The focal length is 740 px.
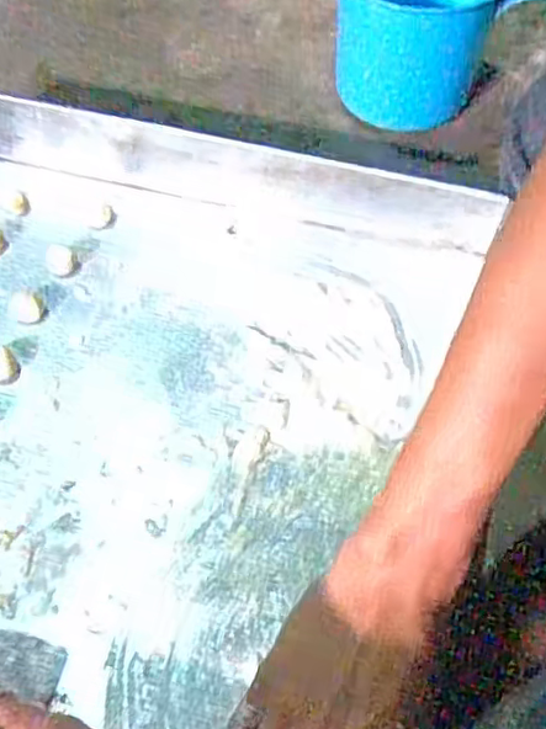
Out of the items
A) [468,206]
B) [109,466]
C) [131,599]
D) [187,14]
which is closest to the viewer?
[131,599]

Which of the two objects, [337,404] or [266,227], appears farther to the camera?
[266,227]

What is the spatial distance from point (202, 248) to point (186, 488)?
20.2 centimetres

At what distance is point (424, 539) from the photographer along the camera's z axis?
0.309 meters

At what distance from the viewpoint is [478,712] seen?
0.352 m

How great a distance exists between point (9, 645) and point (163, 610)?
0.291 ft

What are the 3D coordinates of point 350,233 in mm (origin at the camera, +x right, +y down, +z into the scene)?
(61, -102, 585)

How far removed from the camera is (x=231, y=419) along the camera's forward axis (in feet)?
1.605

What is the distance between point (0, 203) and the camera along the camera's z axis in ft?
1.916

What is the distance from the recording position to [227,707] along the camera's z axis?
395 mm

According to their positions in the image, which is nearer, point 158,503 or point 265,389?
point 158,503

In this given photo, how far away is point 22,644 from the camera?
40.9 centimetres

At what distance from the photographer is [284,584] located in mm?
435

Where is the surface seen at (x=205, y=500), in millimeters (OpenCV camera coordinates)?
(-43, 86, 460)

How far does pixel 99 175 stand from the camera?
0.598m

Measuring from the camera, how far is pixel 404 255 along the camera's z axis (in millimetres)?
580

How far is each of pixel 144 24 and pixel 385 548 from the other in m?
0.579

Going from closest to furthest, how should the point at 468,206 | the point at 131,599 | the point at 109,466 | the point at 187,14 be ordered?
the point at 131,599, the point at 109,466, the point at 468,206, the point at 187,14

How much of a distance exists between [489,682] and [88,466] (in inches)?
10.62

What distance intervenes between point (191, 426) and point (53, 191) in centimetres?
24.0

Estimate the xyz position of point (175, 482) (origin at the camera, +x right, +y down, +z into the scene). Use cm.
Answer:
(-6.2, 7.5, 46.5)

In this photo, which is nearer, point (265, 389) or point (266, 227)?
point (265, 389)
